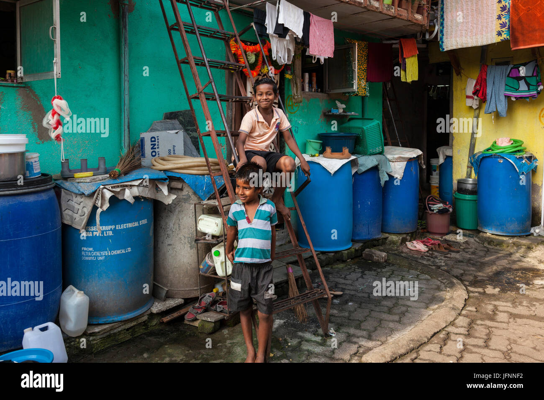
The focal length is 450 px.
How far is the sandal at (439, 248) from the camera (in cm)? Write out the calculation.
Opposite edges: (429, 246), (449, 252)
Real size: about 34.2 cm
Size in the image = sqrt((449 - 429)^2 + (252 - 246)^2) = 21 px
Depth = focal length * real size / size in the image = 450 * 34.2 / 21 = 732.9 cm
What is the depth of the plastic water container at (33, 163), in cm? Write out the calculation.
Opposite edges: (33, 152), (33, 177)
Real size: about 22.0 cm
Size in the image = 177 - 152 = 25 px
Depth = focal length * real size / size in the image = 450 * 22.0 / 25 = 396.0 cm
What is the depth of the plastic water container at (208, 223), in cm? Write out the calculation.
Opposite edges: (197, 225), (223, 225)
Real size: about 26.8 cm
Size in the image = 223 - 197 = 26 px
Depth = focal length * real size / size in the image = 450 * 26.8 / 26 = 463.8 cm
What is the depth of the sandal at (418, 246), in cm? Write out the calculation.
Opposite edges: (405, 244), (428, 248)
Real size: about 38.6 cm
Size in the image = sqrt((428 - 405)^2 + (248 - 244)^2) = 23 px
Depth = focal length * real size / size in the image = 450 * 38.6 / 23 = 755.2 cm
